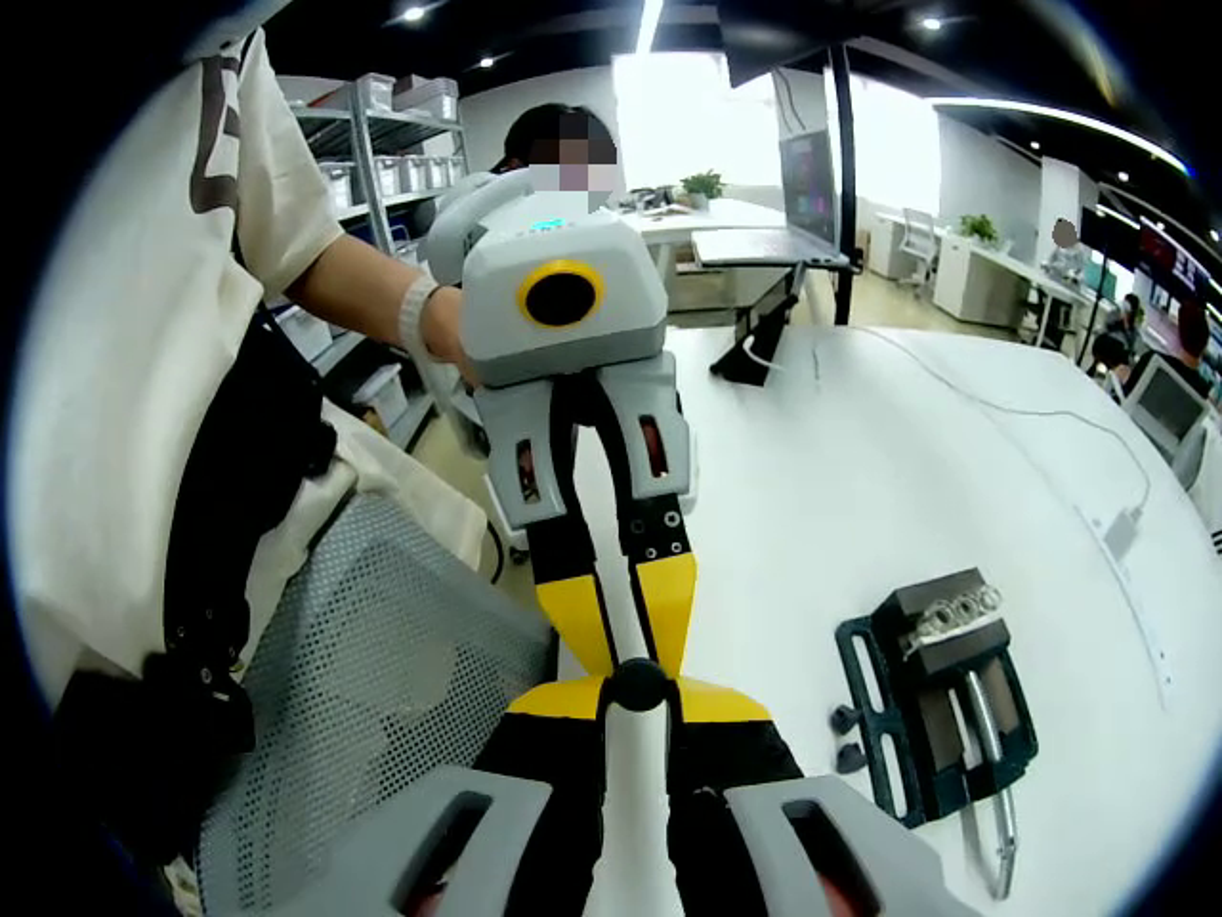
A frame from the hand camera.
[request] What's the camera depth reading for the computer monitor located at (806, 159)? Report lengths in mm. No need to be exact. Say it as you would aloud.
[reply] Five hundred fifty-seven millimetres.
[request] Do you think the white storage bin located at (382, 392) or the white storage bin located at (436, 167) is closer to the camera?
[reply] The white storage bin located at (382, 392).
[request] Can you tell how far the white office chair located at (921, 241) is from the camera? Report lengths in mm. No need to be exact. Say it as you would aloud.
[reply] Two thousand seven hundred twenty-seven millimetres.
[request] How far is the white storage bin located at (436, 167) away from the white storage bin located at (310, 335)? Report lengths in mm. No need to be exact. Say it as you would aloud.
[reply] One thousand nine hundred eighty-two millimetres.
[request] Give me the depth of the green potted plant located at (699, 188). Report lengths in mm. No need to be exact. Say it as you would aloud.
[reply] Two thousand seven hundred thirty-eight millimetres.
